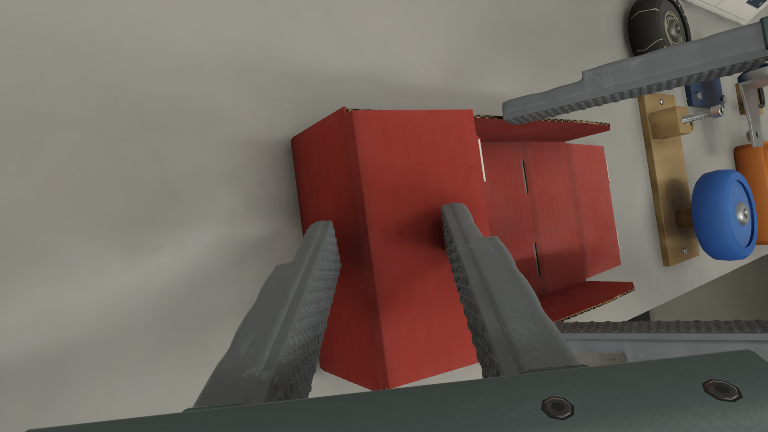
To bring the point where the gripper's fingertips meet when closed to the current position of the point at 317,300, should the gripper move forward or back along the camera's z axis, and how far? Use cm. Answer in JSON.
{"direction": "back", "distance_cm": 5.2}

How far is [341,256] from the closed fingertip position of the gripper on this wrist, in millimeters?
29

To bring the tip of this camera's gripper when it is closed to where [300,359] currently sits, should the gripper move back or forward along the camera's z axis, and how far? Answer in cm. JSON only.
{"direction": "back", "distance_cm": 8.2}

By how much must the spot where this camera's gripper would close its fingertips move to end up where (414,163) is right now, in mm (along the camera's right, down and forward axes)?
(12, -34, 1)

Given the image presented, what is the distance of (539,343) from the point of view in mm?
98

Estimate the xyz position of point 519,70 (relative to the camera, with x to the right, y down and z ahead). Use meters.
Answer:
(0.119, -0.128, 0.387)

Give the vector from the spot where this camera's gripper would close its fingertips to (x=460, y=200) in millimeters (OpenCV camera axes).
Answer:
(34, -17, 6)

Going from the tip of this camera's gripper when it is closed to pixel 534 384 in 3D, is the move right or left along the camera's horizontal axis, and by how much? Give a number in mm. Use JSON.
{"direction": "right", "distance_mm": 22}

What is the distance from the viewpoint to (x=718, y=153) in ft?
2.065

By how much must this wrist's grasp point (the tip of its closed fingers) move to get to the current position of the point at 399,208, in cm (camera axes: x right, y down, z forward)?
(0.4, -1.3, -0.3)

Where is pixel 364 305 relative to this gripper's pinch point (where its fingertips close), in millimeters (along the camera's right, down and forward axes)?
(-12, 33, -1)

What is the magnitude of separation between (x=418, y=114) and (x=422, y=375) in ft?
0.401

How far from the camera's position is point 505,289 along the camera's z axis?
0.122 meters

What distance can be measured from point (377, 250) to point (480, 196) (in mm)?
59

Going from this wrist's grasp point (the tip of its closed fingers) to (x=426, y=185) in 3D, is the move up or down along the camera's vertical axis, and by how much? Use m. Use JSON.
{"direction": "up", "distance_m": 0.024}

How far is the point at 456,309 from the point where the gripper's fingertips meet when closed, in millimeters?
47

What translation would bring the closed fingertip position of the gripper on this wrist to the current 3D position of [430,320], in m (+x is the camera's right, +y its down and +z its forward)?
(0.019, 0.039, -0.002)

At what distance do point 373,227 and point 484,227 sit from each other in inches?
2.21

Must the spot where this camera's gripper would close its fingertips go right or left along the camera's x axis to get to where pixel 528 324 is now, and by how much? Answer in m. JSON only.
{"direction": "right", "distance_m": 0.032}

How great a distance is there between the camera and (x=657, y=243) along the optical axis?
19.67 inches
